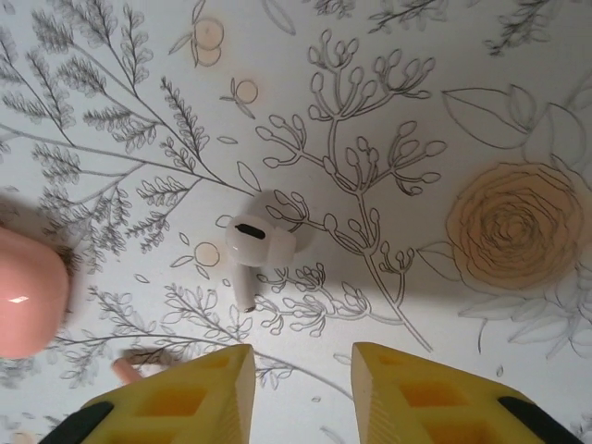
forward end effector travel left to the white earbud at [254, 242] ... 0.029 m.
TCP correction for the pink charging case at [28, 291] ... Left 0.089 m, then up 0.002 m.
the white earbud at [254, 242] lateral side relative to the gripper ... Left.
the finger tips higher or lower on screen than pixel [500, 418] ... Higher.
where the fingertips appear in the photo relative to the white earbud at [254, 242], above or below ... Below.
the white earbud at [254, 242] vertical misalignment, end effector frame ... Up 0.019 m.
